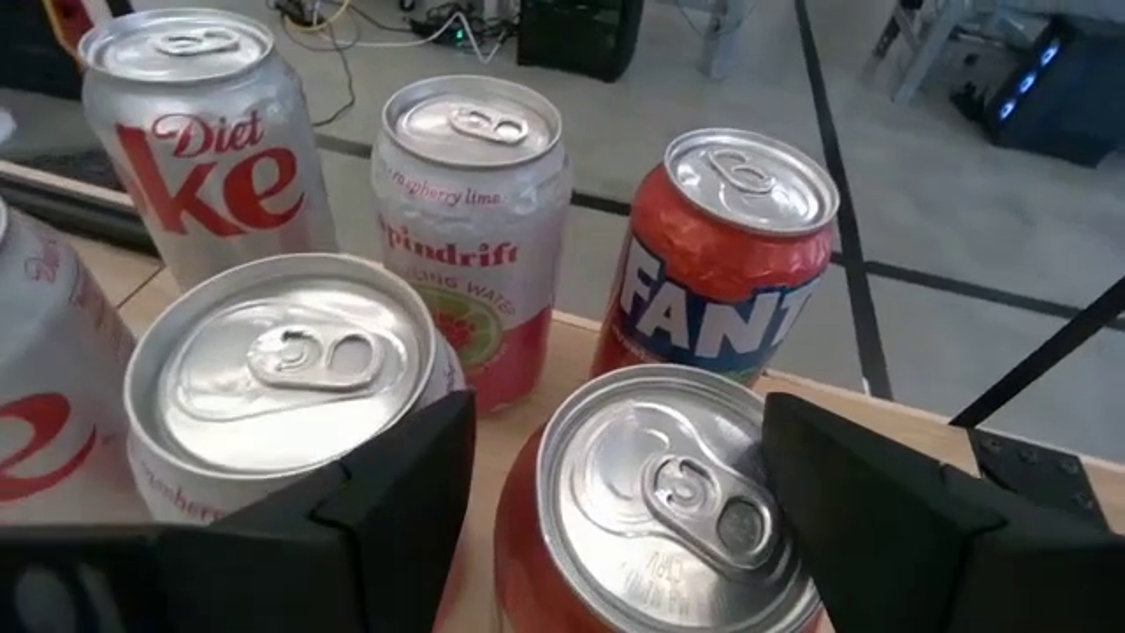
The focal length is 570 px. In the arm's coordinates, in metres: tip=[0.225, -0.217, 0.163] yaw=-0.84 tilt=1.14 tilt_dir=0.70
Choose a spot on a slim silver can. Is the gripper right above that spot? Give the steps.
Slim silver can: pixel (294, 354)
Spot straight below the gripper: (625, 421)
Gap right in the image ≈ -0.065 m
Gap up in the image ≈ 0.008 m
Image right, in the arm's axes = (cos(yaw), sin(yaw)) = (cos(-0.84), sin(-0.84)) = (0.667, -0.745)
Image up, in the arm's axes = (-sin(yaw), cos(yaw)) = (0.745, 0.667)
Move = gap right * image right + gap up * image up = -0.065 * (0.667, -0.745) + 0.008 * (0.745, 0.667) = (-0.037, 0.054) m
Target = tip + move = (0.225, -0.217) + (-0.037, 0.054) = (0.188, -0.163) m
Length of the move = sqrt((-0.037)^2 + 0.054^2) = 0.065 m
Lined up (within 0.02 m)? 0.065 >= 0.02, so no
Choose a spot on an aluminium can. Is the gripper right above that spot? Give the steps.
Aluminium can: pixel (194, 97)
Spot straight below the gripper: (625, 421)
Gap right in the image ≈ -0.128 m
Gap up in the image ≈ 0.105 m
Image right, in the arm's axes = (cos(yaw), sin(yaw)) = (cos(-0.84), sin(-0.84)) = (0.667, -0.745)
Image up, in the arm's axes = (-sin(yaw), cos(yaw)) = (0.745, 0.667)
Move = gap right * image right + gap up * image up = -0.128 * (0.667, -0.745) + 0.105 * (0.745, 0.667) = (-0.007, 0.165) m
Target = tip + move = (0.225, -0.217) + (-0.007, 0.165) = (0.218, -0.052) m
Length of the move = sqrt((-0.007)^2 + 0.165^2) = 0.165 m
Lined up (within 0.02 m)? 0.165 >= 0.02, so no
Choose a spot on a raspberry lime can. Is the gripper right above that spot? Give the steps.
Raspberry lime can: pixel (470, 167)
Spot straight below the gripper: (625, 421)
Gap right in the image ≈ -0.040 m
Gap up in the image ≈ 0.079 m
Image right, in the arm's axes = (cos(yaw), sin(yaw)) = (cos(-0.84), sin(-0.84)) = (0.667, -0.745)
Image up, in the arm's axes = (-sin(yaw), cos(yaw)) = (0.745, 0.667)
Move = gap right * image right + gap up * image up = -0.040 * (0.667, -0.745) + 0.079 * (0.745, 0.667) = (0.032, 0.082) m
Target = tip + move = (0.225, -0.217) + (0.032, 0.082) = (0.257, -0.135) m
Length of the move = sqrt(0.032^2 + 0.082^2) = 0.088 m
Lined up (within 0.02 m)? 0.088 >= 0.02, so no
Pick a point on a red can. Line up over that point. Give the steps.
Red can: pixel (728, 240)
Spot straight below the gripper: (625, 421)
Gap right in the image ≈ 0.035 m
Gap up in the image ≈ 0.068 m
Image right, in the arm's axes = (cos(yaw), sin(yaw)) = (cos(-0.84), sin(-0.84)) = (0.667, -0.745)
Image up, in the arm's axes = (-sin(yaw), cos(yaw)) = (0.745, 0.667)
Move = gap right * image right + gap up * image up = 0.035 * (0.667, -0.745) + 0.068 * (0.745, 0.667) = (0.074, 0.019) m
Target = tip + move = (0.225, -0.217) + (0.074, 0.019) = (0.299, -0.198) m
Length of the move = sqrt(0.074^2 + 0.019^2) = 0.076 m
Lined up before moving (within 0.02 m)? 0.076 >= 0.02, so no
